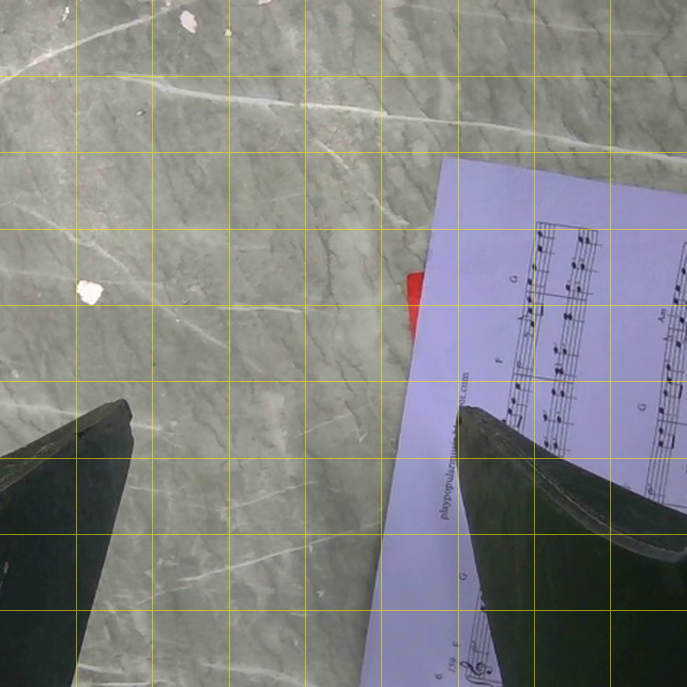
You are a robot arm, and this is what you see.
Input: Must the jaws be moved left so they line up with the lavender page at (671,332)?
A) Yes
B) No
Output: B) No
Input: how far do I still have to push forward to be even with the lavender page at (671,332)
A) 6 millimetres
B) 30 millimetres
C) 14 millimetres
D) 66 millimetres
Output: D) 66 millimetres
